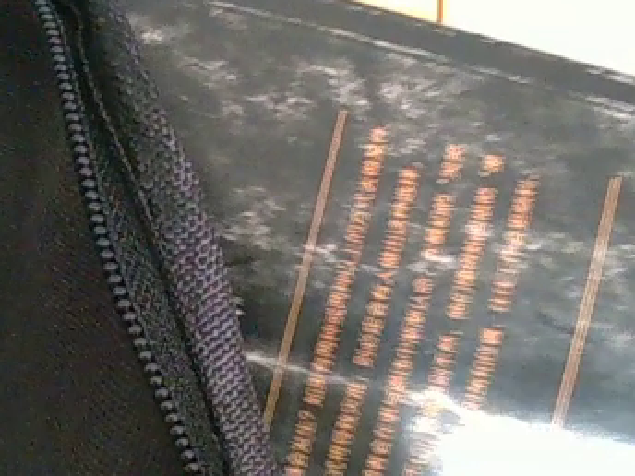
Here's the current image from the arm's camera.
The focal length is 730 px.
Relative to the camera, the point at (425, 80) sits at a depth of 14 cm.
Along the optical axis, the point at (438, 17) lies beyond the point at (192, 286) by 41 cm.
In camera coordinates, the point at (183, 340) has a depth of 10 cm.
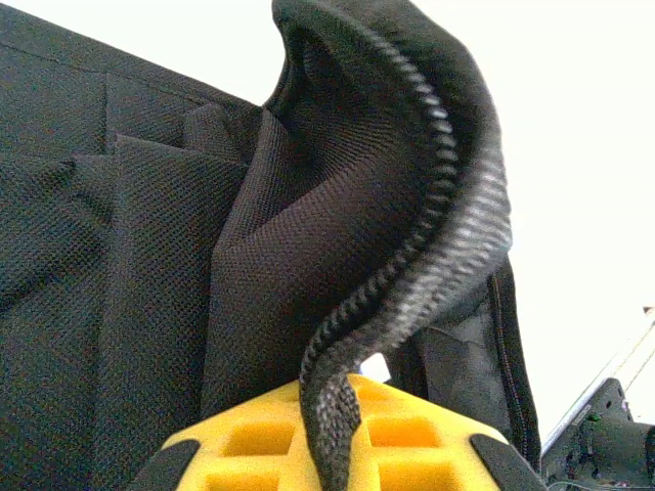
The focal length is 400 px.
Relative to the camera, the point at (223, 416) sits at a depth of 7 cm.
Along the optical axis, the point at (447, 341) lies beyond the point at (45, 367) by 12 cm.
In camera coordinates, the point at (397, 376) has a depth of 28 cm.
